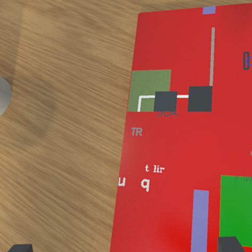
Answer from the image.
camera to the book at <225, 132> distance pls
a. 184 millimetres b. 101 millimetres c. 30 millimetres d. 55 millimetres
a. 184 millimetres

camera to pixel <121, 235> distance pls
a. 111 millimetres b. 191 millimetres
b. 191 millimetres

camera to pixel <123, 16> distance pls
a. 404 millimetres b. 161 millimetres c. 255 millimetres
c. 255 millimetres

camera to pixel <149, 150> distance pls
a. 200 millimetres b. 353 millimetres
a. 200 millimetres

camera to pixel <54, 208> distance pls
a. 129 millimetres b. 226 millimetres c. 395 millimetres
b. 226 millimetres

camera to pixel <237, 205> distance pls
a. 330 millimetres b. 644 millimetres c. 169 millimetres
c. 169 millimetres

